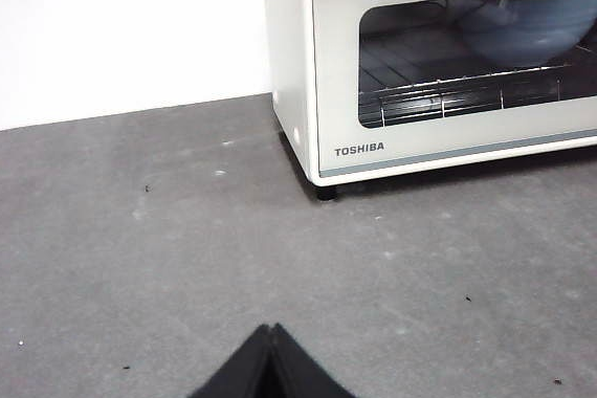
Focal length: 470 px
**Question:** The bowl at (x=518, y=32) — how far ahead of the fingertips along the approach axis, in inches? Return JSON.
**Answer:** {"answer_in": 11.6}

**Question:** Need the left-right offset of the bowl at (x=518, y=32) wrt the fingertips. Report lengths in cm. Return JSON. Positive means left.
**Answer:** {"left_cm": -19.0}

